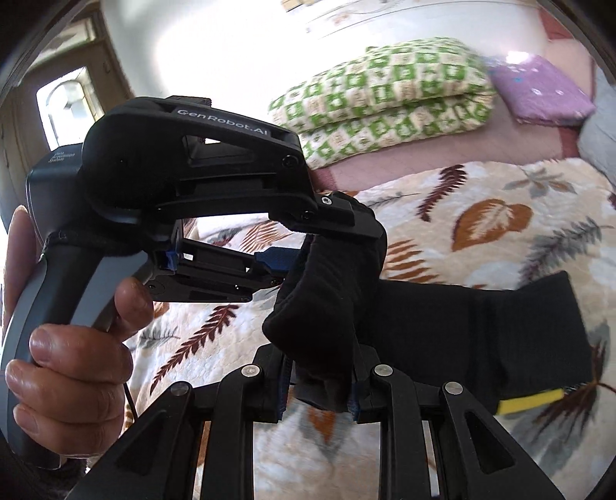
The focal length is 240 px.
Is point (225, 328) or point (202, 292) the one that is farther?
point (225, 328)

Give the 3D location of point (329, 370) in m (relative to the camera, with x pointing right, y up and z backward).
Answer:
(0.006, -0.043, -0.090)

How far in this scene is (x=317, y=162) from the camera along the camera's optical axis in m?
0.532

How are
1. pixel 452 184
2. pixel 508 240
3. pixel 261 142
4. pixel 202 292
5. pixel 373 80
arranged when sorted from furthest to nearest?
pixel 452 184 → pixel 373 80 → pixel 508 240 → pixel 202 292 → pixel 261 142

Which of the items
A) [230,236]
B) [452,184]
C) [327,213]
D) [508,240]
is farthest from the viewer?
[230,236]

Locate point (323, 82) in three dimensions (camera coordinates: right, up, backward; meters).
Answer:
(0.019, 0.362, -0.371)

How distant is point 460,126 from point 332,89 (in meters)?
0.264

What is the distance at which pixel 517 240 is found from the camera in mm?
216

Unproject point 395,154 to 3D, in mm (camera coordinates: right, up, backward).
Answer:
(186, 252, -478)

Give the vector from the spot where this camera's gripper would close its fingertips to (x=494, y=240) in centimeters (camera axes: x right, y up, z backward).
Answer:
(23.0, 6.8, -11.0)

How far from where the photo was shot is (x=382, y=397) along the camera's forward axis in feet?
0.222

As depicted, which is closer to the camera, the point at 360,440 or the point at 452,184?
the point at 360,440

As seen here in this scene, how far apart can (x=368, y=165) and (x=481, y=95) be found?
0.321m

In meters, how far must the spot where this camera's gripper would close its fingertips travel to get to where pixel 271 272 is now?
0.041

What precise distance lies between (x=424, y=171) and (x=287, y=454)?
21.91 inches

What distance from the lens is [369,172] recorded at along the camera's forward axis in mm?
534

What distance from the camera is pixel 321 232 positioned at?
0.109 m

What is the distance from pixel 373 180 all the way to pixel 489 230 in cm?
34.0

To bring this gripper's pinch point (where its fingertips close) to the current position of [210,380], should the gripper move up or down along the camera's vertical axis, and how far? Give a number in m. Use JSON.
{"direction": "down", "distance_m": 0.114}

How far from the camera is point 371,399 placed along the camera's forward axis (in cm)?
6.7

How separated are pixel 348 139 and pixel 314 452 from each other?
0.531 metres

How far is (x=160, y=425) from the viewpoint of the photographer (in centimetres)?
4.8

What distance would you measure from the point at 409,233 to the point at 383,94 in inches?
10.31

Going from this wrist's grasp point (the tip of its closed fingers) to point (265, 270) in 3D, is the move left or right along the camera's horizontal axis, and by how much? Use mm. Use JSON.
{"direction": "left", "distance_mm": 30}

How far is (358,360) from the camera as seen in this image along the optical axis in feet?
0.280

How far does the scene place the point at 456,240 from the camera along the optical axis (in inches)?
10.84

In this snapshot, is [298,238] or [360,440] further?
[298,238]
